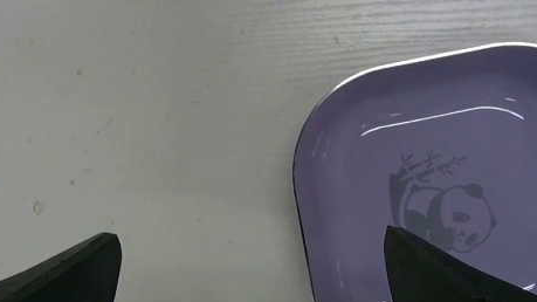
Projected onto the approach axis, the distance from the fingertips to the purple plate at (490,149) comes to 8 centimeters.
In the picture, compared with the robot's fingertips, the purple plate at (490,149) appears higher.
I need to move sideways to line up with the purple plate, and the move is 12 centimeters right.
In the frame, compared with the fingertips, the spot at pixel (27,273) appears lower.
